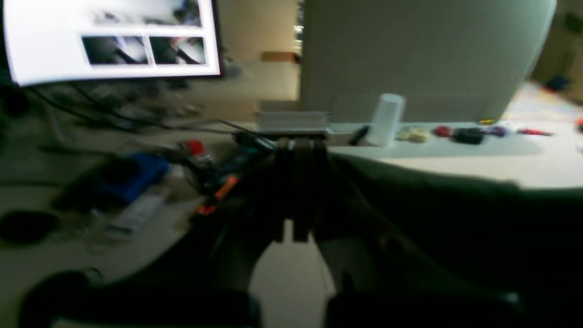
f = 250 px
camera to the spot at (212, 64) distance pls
Somewhere near 0.573 metres.
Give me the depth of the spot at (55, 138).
I'd estimate 0.617 metres.
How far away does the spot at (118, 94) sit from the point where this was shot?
0.789 metres from the camera.
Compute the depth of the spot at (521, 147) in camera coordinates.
Roughly 0.676 metres from the viewpoint.
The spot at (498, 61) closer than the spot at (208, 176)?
No.
